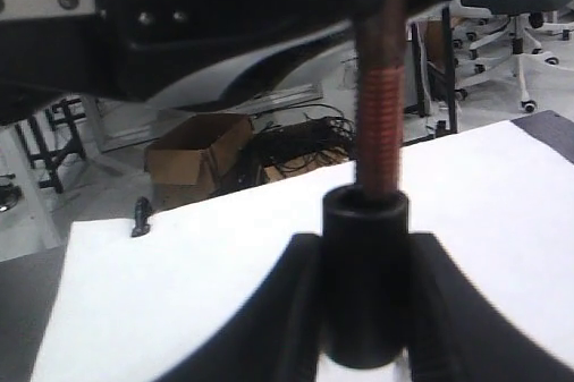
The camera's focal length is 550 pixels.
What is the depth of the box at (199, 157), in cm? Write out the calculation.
Real size ≈ 36.1 cm
Endpoints: (148, 172), (244, 145)
Size in pixels = √((244 − 148)² + (172 − 145)²) = 100 px
Depth = focal length × real size / size in pixels = 550 × 36.1 / 100 = 198.6 cm
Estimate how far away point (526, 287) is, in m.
0.496
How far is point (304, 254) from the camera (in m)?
0.104
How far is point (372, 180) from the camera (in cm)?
10.6
